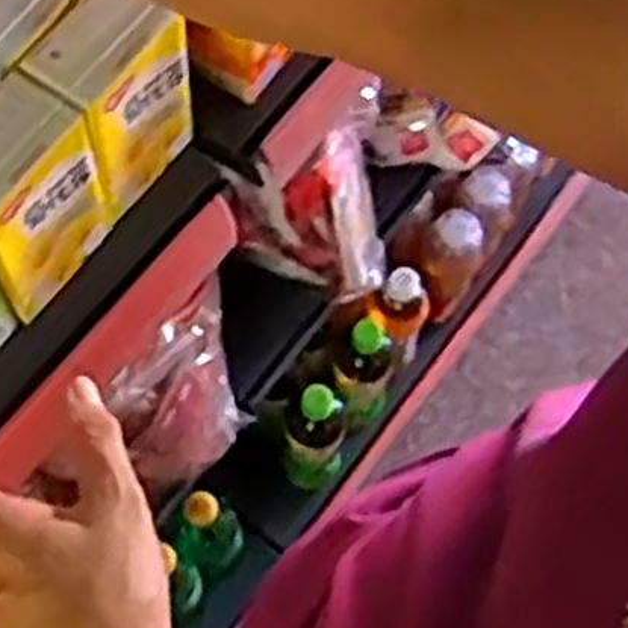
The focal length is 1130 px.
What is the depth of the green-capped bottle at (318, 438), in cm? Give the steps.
Endpoints: (323, 383), (304, 492)
Physical span ≈ 11.6 cm
Apparent span = √((323 - 304)² + (492 - 383)²) = 111 px
Depth = focal length · physical span / apparent span = 1130 · 11.6 / 111 = 118.1 cm
